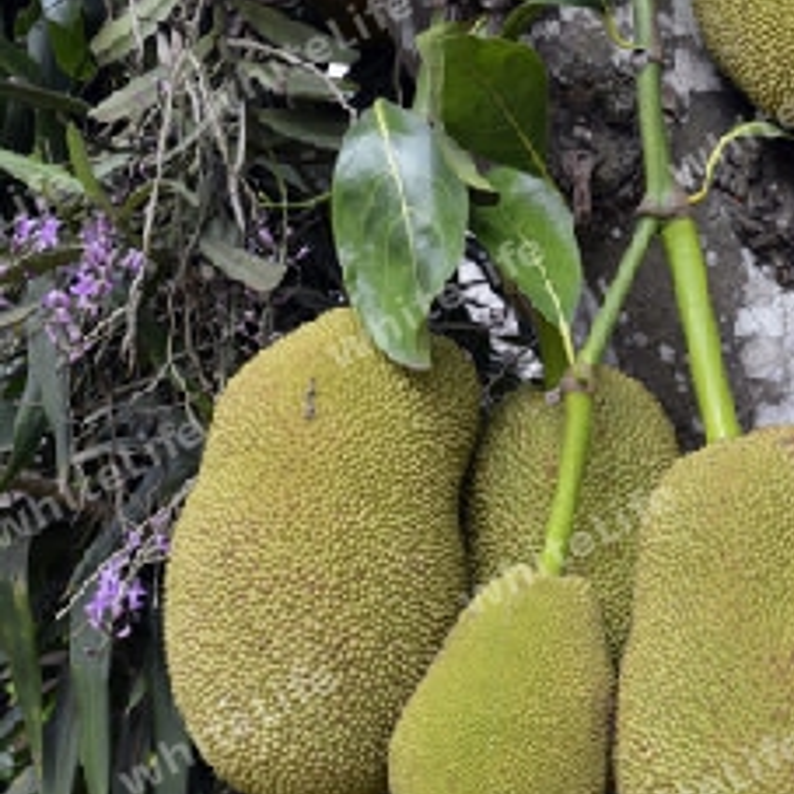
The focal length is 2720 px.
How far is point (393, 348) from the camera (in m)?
1.908
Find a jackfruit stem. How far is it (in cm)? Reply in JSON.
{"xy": [666, 187], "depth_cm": 187.5}
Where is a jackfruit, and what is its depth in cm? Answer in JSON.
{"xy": [778, 704], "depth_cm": 165.2}
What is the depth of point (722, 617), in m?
1.703
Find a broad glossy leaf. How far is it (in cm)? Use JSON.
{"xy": [397, 225], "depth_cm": 192.2}
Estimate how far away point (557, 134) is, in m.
1.974
